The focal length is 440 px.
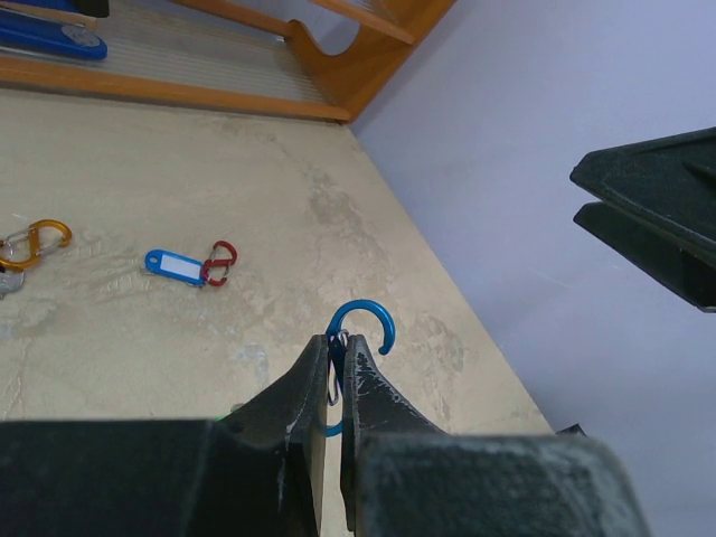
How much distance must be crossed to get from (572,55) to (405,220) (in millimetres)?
282

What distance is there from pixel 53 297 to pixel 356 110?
468 mm

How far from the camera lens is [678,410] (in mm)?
517

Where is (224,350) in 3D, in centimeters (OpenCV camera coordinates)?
(-10.6, 5.9, 33.0)

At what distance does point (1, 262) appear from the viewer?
25.7cm

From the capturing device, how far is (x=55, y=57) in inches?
14.34

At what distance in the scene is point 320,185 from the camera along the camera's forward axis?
0.530 m

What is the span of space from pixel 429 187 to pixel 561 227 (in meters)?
0.190

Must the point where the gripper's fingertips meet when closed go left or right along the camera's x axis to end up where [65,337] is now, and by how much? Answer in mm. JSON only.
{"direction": "left", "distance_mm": 175}

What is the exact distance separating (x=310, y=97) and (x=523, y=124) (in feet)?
0.972

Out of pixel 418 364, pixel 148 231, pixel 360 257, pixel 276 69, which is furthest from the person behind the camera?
pixel 276 69

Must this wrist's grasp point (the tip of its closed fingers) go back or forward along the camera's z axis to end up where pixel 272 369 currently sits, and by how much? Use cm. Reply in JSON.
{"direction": "forward", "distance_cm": 19.9}

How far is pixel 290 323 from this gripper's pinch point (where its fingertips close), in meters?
0.244

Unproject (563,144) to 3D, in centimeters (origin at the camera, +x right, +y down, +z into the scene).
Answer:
(24.4, -15.6, 52.8)

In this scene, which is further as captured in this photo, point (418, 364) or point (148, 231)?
point (418, 364)

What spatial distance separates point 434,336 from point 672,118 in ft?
1.154

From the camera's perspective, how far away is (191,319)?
32.6cm

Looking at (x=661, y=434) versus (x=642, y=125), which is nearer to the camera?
(x=642, y=125)

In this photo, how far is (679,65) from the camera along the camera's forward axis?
17.86 inches

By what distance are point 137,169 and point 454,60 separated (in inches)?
16.93

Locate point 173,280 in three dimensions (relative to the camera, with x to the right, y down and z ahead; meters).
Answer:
(-0.146, 0.006, 0.334)

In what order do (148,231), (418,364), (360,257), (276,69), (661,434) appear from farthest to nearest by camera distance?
(276,69) → (661,434) → (360,257) → (418,364) → (148,231)

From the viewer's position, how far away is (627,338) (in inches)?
20.91

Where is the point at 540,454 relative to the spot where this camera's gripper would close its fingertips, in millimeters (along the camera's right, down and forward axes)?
(21, -11, -117)

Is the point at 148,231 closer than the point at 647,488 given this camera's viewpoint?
Yes

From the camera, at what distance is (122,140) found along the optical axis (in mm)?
373

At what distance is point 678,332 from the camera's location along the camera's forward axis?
500 mm
